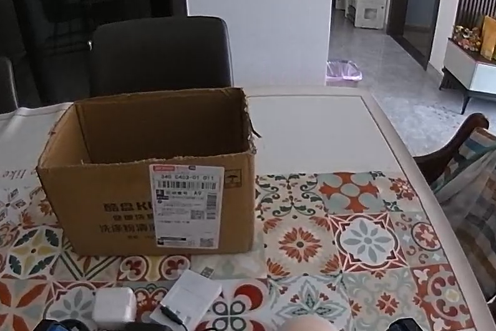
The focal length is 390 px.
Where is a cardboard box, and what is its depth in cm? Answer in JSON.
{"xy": [188, 128], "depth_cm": 50.1}
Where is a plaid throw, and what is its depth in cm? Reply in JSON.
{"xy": [489, 202], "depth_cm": 50.9}
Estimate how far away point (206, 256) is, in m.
0.473
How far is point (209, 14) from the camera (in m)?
1.426
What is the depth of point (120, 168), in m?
0.368
